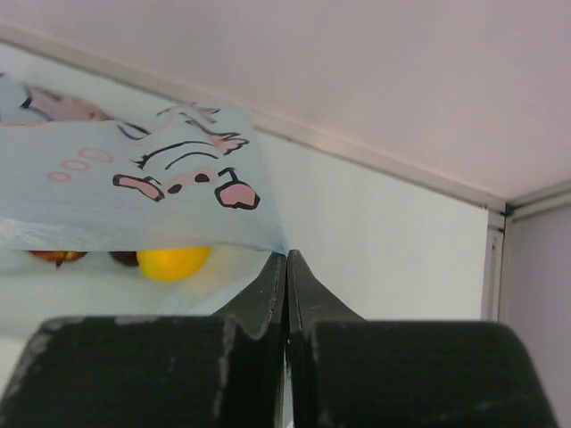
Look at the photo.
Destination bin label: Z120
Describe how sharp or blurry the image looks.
Somewhat soft and slightly blurry
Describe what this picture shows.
A black gripper is at a pale cloth with a cartoon-like face printed on it, with a yellow rounded object and a few darker ones partly visible beneath, against pale surfaces.
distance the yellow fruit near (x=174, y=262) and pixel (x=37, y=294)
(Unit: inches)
6.9 inches
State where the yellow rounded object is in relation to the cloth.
The yellow rounded object is partly under the edge of the pale cloth.
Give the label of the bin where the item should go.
Z120
